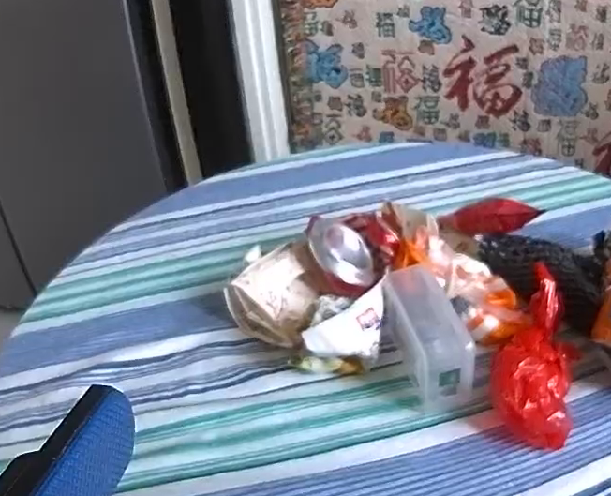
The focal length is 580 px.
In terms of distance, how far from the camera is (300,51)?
2.676ft

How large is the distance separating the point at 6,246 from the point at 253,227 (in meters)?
0.832

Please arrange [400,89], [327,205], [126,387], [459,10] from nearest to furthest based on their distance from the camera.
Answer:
[126,387] < [327,205] < [459,10] < [400,89]

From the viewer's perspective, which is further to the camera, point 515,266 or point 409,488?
point 515,266

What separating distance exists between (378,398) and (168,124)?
67.5cm

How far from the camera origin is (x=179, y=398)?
0.387m

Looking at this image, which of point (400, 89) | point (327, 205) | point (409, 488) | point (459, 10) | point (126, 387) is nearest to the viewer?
point (409, 488)

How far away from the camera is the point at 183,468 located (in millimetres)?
337

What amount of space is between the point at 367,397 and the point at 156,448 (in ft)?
0.467

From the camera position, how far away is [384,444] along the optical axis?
13.32 inches

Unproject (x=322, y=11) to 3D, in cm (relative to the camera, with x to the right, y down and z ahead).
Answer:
(1.9, -33.4, 77.6)

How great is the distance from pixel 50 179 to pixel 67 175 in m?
0.047

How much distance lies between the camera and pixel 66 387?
39.9 cm

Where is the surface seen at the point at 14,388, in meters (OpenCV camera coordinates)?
(-0.228, 0.109, 0.402)

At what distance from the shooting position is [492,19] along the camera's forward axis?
734 millimetres

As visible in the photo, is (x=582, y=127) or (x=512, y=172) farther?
(x=582, y=127)

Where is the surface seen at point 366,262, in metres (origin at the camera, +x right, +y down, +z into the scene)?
(0.046, 0.011, 0.437)

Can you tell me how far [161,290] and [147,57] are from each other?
0.498 metres

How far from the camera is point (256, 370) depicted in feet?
1.322

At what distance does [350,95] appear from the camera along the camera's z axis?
842 millimetres

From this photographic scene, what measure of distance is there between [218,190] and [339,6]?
13.46 inches

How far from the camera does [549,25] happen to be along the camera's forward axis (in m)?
0.720
